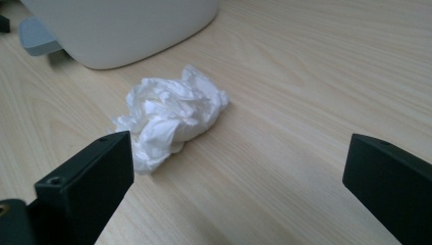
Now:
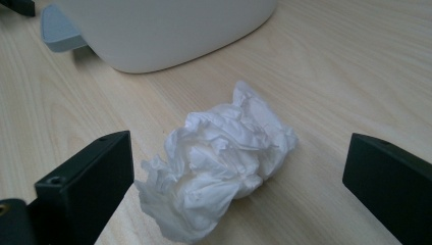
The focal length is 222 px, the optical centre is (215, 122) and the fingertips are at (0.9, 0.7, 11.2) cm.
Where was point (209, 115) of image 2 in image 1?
[157, 79]
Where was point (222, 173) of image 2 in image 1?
[168, 113]
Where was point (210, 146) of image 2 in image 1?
[159, 99]
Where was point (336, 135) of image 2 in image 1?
[262, 96]
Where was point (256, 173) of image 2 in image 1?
[194, 116]
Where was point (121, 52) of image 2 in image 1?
[91, 50]
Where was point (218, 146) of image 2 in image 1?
[163, 96]
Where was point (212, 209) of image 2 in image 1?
[162, 139]
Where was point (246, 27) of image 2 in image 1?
[193, 26]
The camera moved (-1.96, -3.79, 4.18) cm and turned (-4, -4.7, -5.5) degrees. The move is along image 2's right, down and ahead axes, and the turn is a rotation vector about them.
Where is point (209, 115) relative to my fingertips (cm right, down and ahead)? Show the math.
In image 1: (157, 79)
Lens distortion: small
Corrected for the turn = (157, 79) rotated by (4, 4.7, 5.5) degrees = (180, 59)
Parallax in y = 59 - 115 = -56 px
Pixels from centre = 59 - 122 = -63 px
Depth = (focal length * move down - pixels from centre * move ahead) / parallax = (222 * (-3.79) - (-63) * 4.18) / (-56) = (-841.38 - (-263.34)) / (-56) = -578.04 / (-56) = 10.3 cm
Right of the camera = (x - centre x) * depth / focal length = (209 - 215) * 10.3 / 222 = -0.3 cm
Down from the camera = (y - centre y) * depth / focal length = (115 - 122) * 10.3 / 222 = -0.3 cm
From the fingertips = (right, down, depth) - fingertips = (-0.3, -0.3, 10.3) - (0.9, 0.7, 11.2) = (-1.2, -1.0, -0.9) cm
Between the fingers? maybe
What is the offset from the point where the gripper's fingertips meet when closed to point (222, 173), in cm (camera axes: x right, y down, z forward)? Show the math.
In image 1: (168, 113)
Lens distortion: small
Corrected for the turn = (168, 113) rotated by (4, 4.7, 5.5) degrees = (188, 94)
Parallax in y = 94 - 173 = -79 px
Pixels from centre = 94 - 122 = -28 px
Depth = (focal length * move down - pixels from centre * move ahead) / parallax = (222 * (-3.79) - (-28) * 4.18) / (-79) = (-841.38 - (-117.04)) / (-79) = -724.34 / (-79) = 9.2 cm
Right of the camera = (x - centre x) * depth / focal length = (222 - 215) * 9.2 / 222 = 0.3 cm
Down from the camera = (y - centre y) * depth / focal length = (173 - 122) * 9.2 / 222 = 2.1 cm
From the fingertips = (right, down, depth) - fingertips = (0.3, 2.1, 9.2) - (0.9, 0.7, 11.2) = (-0.6, 1.4, -2.0) cm
Between the fingers? yes
